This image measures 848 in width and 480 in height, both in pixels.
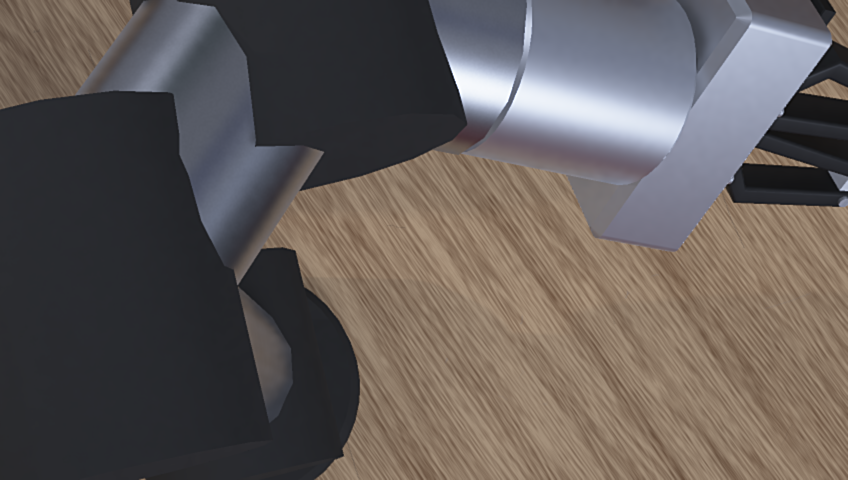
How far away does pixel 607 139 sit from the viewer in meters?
0.619

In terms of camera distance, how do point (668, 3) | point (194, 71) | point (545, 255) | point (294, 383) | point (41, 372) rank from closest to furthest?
point (41, 372)
point (194, 71)
point (668, 3)
point (294, 383)
point (545, 255)

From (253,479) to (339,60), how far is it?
0.406 metres

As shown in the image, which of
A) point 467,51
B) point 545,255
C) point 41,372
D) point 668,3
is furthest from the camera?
point 545,255

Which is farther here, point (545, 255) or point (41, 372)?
point (545, 255)

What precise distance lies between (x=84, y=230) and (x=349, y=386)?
1.586ft

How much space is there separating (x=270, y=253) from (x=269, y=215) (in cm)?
32.1

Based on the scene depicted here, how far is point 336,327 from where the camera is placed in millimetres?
977

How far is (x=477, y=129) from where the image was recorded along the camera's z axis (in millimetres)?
599

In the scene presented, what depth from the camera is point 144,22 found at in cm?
55.2

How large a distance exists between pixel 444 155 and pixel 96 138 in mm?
529

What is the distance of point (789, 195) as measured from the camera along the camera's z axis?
70.9 centimetres

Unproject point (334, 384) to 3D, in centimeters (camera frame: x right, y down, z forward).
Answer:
(-4.8, 7.8, 97.2)

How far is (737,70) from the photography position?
0.628 meters

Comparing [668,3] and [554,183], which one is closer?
[668,3]

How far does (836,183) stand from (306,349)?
0.914 feet

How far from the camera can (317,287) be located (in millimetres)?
1015

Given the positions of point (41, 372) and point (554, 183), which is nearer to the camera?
point (41, 372)

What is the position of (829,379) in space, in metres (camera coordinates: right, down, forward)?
(0.226, 0.078, 1.008)

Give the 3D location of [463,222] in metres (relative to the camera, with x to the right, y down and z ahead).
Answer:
(0.022, -0.010, 1.020)

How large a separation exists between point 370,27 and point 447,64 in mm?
39

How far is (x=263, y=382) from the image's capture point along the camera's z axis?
0.746 metres

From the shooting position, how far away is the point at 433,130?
579 mm
